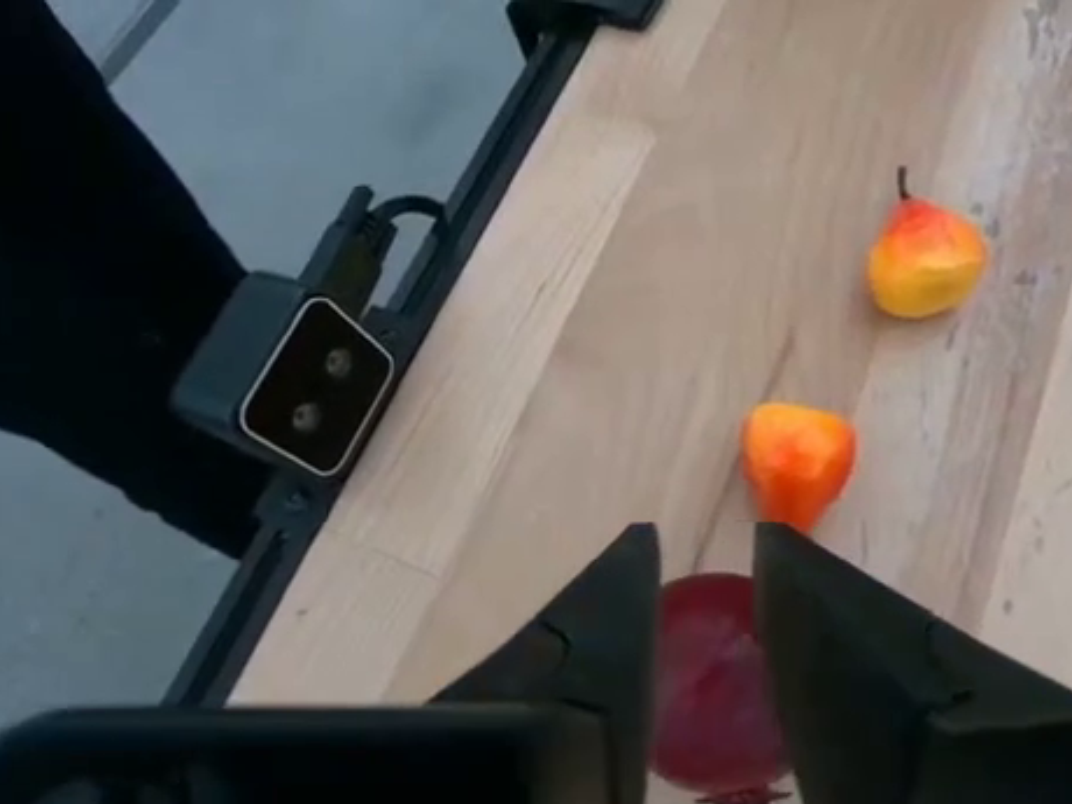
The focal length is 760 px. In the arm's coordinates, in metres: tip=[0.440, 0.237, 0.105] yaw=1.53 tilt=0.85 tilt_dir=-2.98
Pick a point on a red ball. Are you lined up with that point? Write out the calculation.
Red ball: pixel (714, 676)
Where the gripper would land if lowered straight down: (738, 630)
Gap right in the picture ≈ -0.006 m
Gap up in the picture ≈ -0.009 m
Picture right, in the arm's axes = (cos(yaw), sin(yaw)) = (cos(1.53), sin(1.53)) = (0.041, 0.999)
Picture up, in the arm's axes = (-sin(yaw), cos(yaw)) = (-0.999, 0.041)
Move = gap right × picture right + gap up × picture up = -0.006 × (0.041, 0.999) + (-0.009) × (-0.999, 0.041) = (0.009, -0.006) m
Target = tip + move = (0.440, 0.237) + (0.009, -0.006) = (0.449, 0.231) m
Distance to move = √(0.009² + (-0.006)²) = 0.011 m
Lined up (within 0.02 m)? 0.011 < 0.02, so yes
